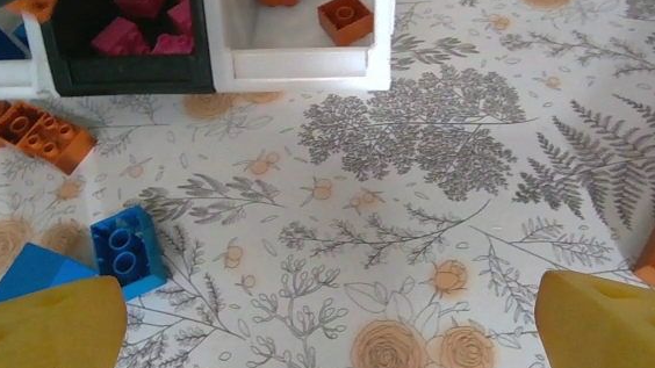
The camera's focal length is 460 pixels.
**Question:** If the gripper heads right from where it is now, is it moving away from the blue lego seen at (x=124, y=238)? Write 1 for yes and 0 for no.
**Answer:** 1

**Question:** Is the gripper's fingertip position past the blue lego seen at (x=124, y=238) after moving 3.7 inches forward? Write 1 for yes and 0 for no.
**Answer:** 0

